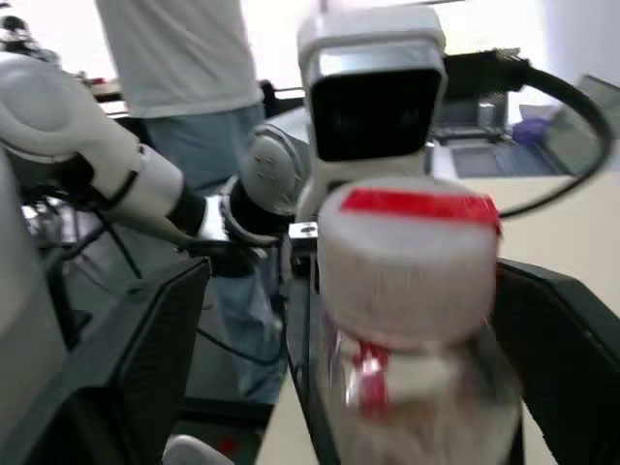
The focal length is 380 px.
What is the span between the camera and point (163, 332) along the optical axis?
0.232ft

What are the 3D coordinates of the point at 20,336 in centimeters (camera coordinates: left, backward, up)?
(18.7, -24.8, -6.9)

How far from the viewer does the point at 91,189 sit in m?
0.28

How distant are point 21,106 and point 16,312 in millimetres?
131

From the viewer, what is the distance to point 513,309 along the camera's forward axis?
0.267ft

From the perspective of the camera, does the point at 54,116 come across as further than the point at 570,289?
Yes

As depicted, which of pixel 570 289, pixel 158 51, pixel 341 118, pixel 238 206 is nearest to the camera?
pixel 570 289

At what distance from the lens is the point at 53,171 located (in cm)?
26.1

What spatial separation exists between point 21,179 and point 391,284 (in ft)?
0.92

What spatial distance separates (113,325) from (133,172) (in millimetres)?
254

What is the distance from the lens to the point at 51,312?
0.913ft

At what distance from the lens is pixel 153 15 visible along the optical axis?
2.951ft

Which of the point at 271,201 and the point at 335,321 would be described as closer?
the point at 335,321

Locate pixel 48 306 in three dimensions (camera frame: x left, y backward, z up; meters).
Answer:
(0.186, -0.275, -0.055)

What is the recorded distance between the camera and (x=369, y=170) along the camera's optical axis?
0.474 ft

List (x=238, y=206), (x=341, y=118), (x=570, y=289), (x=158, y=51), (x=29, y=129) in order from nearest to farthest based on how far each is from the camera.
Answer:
(x=570, y=289) → (x=341, y=118) → (x=29, y=129) → (x=238, y=206) → (x=158, y=51)

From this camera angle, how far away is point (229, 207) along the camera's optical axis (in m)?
0.33

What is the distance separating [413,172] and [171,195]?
0.24 metres

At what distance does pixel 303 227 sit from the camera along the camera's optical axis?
0.13 metres

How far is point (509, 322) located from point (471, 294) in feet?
0.04

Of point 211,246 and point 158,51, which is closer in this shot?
point 211,246

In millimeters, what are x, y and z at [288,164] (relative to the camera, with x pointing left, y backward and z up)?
(10, -260, 47)

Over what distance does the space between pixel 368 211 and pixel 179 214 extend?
27.8 centimetres
